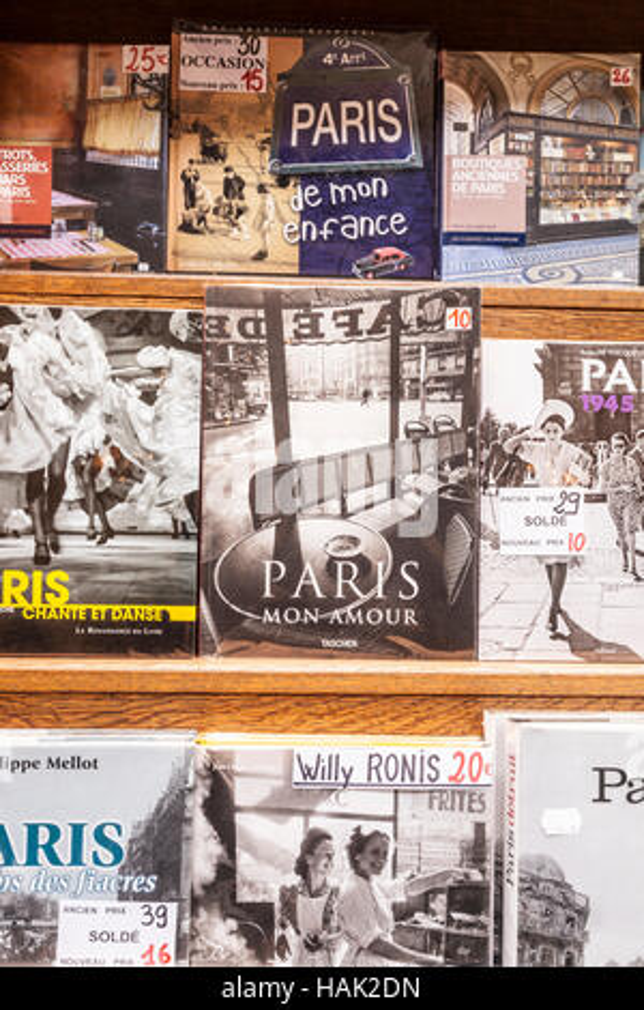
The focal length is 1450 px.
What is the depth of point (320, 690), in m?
1.139
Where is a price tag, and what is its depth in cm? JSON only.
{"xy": [391, 768], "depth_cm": 113.2}
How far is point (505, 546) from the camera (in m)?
1.172
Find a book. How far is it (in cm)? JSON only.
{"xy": [338, 471], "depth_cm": 116.2}
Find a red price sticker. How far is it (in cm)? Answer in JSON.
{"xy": [224, 63], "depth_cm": 122.2}
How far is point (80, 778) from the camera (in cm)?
112.6
